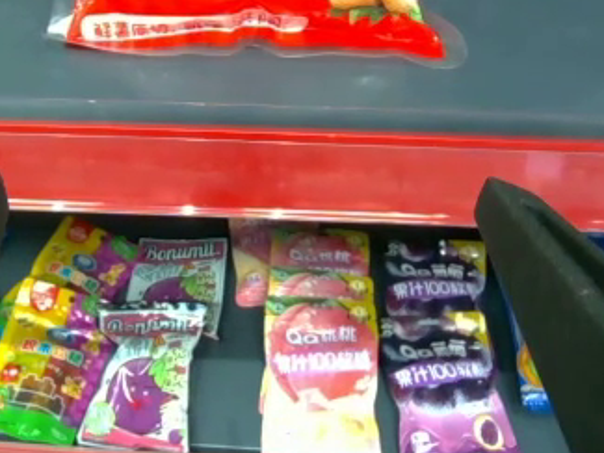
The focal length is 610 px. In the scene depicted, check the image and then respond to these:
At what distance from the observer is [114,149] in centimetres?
25.4

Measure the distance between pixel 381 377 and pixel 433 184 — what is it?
1.330ft

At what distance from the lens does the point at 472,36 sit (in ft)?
1.048

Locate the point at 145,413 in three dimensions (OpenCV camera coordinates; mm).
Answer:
(-149, 179, 569)

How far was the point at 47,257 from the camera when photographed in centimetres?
66.2

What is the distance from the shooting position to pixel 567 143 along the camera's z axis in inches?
11.01

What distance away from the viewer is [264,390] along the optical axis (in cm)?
61.1

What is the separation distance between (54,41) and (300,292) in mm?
422

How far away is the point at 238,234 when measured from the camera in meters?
0.722

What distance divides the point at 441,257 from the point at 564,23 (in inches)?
16.75

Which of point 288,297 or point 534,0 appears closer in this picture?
point 534,0

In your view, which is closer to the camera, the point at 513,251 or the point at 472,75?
the point at 513,251

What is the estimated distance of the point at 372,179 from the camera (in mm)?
273

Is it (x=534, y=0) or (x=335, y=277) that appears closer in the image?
(x=534, y=0)

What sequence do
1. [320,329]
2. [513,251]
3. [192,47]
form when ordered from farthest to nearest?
[320,329]
[192,47]
[513,251]

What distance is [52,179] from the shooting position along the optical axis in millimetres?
255

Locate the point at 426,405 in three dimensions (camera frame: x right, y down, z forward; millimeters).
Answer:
(118, 175, 624)

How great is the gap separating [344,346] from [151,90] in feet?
1.381

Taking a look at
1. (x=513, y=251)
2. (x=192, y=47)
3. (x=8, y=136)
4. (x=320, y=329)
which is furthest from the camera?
(x=320, y=329)

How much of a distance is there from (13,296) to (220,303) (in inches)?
8.99

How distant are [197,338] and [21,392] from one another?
180 millimetres

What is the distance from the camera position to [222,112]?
26.1 centimetres

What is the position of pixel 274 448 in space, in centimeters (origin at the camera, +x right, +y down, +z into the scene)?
(-2.8, 21.1, 58.5)
